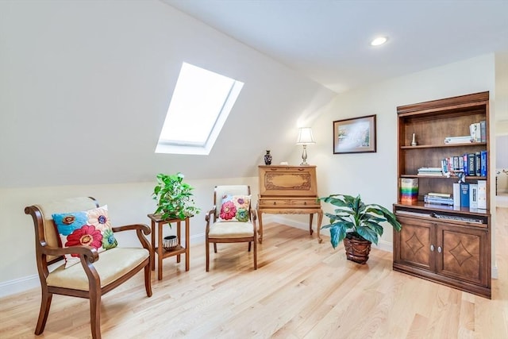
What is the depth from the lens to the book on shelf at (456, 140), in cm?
236.7
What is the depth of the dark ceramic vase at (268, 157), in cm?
375.8
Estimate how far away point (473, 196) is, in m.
2.24
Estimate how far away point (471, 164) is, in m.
2.25
